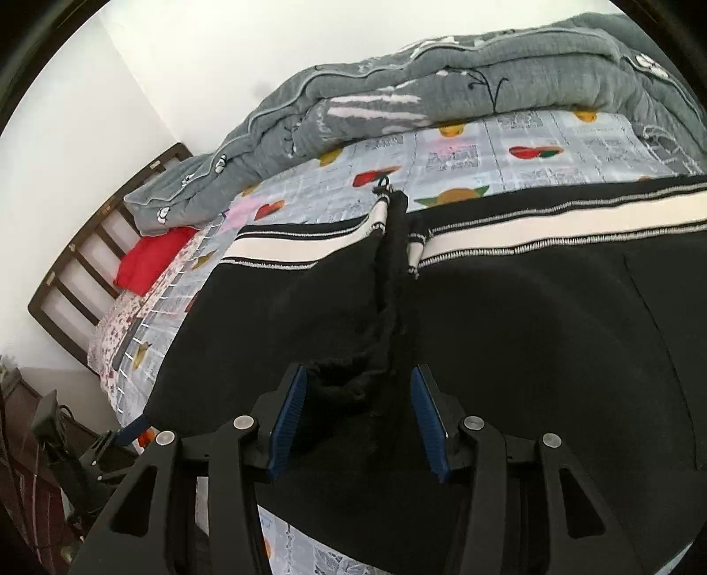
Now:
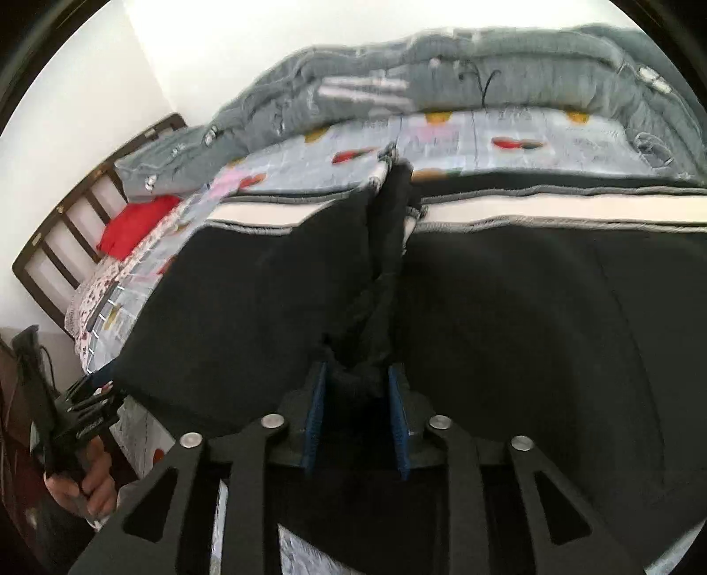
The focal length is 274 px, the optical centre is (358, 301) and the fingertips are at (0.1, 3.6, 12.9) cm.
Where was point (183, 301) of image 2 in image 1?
[208, 340]
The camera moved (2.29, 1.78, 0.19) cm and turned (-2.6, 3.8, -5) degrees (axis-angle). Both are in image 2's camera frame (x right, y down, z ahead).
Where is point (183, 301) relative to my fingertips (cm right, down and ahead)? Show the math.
Match in image 1: (208, 340)
Lens distortion: too large to triangulate
Depth by eye: about 20.5 cm
Right of the camera: about -15.4 cm
Down from the camera: about 0.0 cm
Offset = (right, down, depth) - fingertips = (-15.4, 0.0, 20.5) - (0.1, 3.6, 12.9) = (-15.5, -3.6, 7.6) cm
Would closing now pinch that exact spot? no
